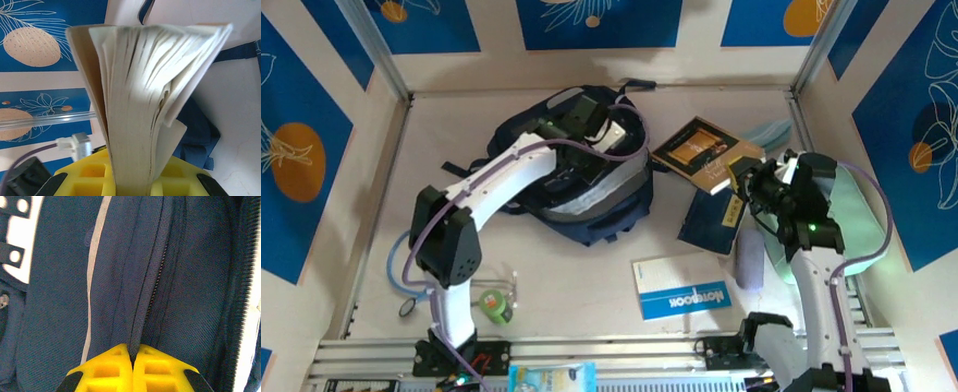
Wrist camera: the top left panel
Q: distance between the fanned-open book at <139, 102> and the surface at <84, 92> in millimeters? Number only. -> 815
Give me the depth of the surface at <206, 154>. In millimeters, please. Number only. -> 284
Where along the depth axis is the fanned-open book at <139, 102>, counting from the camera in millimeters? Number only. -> 54
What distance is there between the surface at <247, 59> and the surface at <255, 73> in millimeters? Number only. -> 25
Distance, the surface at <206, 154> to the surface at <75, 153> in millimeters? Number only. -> 237
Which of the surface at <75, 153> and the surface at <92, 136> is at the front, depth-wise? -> surface at <75, 153>
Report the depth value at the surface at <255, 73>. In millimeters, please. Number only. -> 241
